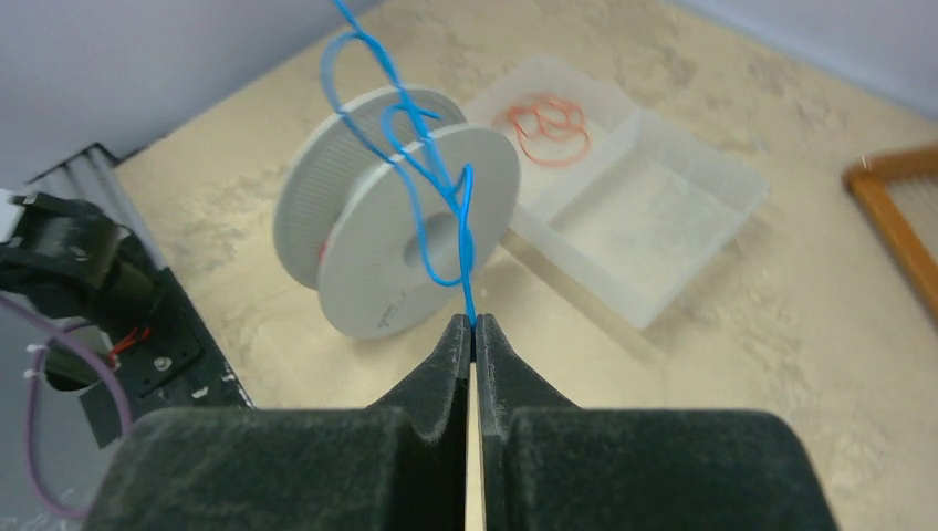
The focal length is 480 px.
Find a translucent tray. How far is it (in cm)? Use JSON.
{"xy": [633, 216], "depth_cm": 48.9}
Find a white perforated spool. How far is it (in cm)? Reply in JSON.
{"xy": [333, 160], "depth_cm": 34.3}
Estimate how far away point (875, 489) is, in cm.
35.2
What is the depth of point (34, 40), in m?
0.540
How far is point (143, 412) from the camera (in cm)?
44.2
